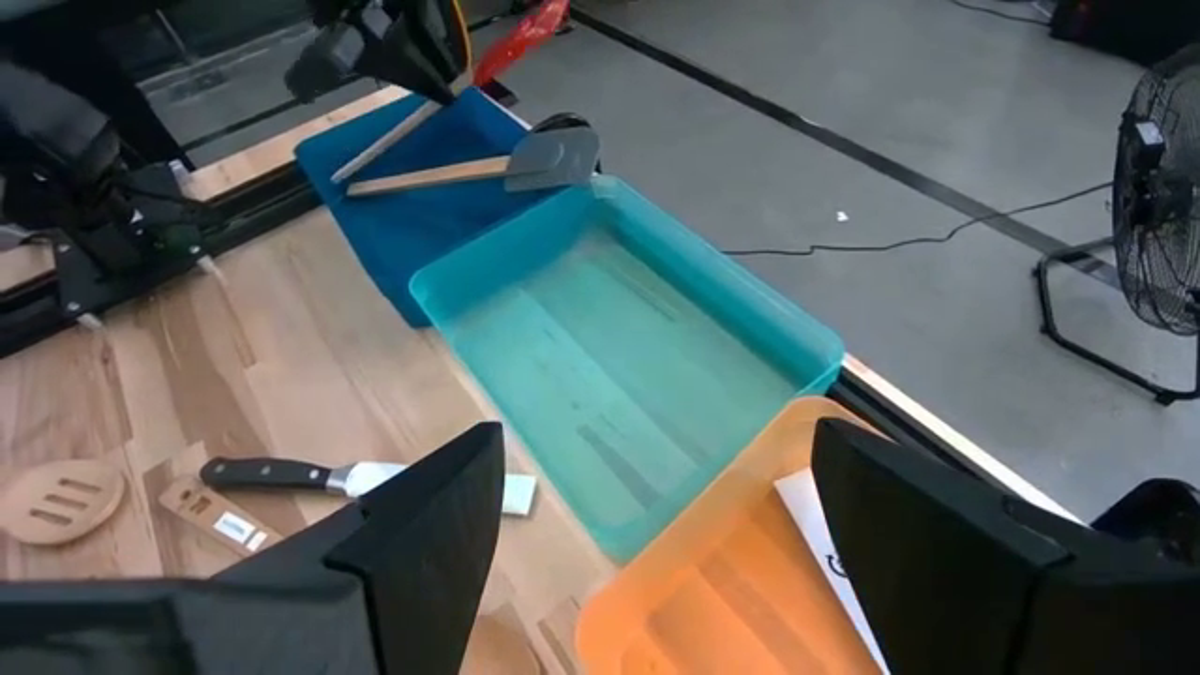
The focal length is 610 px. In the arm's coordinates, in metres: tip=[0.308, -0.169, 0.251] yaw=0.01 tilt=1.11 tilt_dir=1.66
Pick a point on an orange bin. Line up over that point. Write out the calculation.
Orange bin: pixel (719, 606)
Going straight down, the gripper lands: below the image
Error right in the image ≈ 0.008 m
Error up in the image ≈ 0.060 m
Image right, in the arm's axes = (cos(yaw), sin(yaw)) = (cos(0.01), sin(0.01)) = (1.000, 0.010)
Image up, in the arm's axes = (-sin(yaw), cos(yaw)) = (-0.010, 1.000)
Move = error right × image right + error up × image up = 0.008 × (1.000, 0.010) + 0.060 × (-0.010, 1.000) = (0.007, 0.060) m
New position = tip + move = (0.308, -0.169) + (0.007, 0.060) = (0.315, -0.109) m
Length of the move = √(0.007² + 0.060²) = 0.060 m
Lined up to begin with (within 0.02 m)? 0.060 ≥ 0.02, so no
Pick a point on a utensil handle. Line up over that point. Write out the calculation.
Utensil handle: pixel (265, 471)
Going straight down, the gripper lands: below the image
Error right in the image ≈ -0.287 m
Error up in the image ≈ 0.153 m
Image right, in the arm's axes = (cos(yaw), sin(yaw)) = (cos(0.01), sin(0.01)) = (1.000, 0.010)
Image up, in the arm's axes = (-sin(yaw), cos(yaw)) = (-0.010, 1.000)
Move = error right × image right + error up × image up = -0.287 × (1.000, 0.010) + 0.153 × (-0.010, 1.000) = (-0.289, 0.150) m
New position = tip + move = (0.308, -0.169) + (-0.289, 0.150) = (0.019, -0.019) m
Length of the move = √((-0.289)² + 0.150²) = 0.326 m
Lined up to begin with (within 0.02 m)? 0.326 ≥ 0.02, so no
